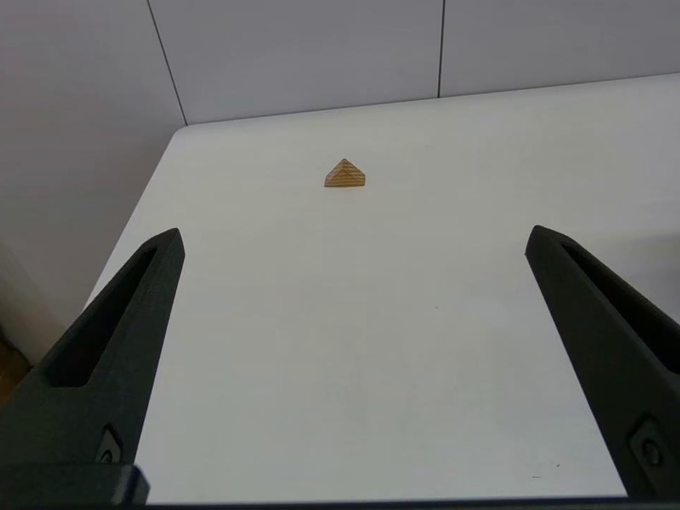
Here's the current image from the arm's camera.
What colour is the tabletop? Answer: White
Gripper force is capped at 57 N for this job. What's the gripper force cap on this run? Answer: 57 N
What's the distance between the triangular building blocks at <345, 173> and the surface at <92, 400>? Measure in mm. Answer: about 490 millimetres
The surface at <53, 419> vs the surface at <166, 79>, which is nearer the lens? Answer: the surface at <53, 419>
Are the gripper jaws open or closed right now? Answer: The jaws are wide open.
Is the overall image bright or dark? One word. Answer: Bright
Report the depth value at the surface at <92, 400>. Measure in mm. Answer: about 69 millimetres
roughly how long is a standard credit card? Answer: A standard credit card is about 85.6 mm long.
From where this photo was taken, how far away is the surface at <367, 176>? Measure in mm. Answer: about 555 millimetres
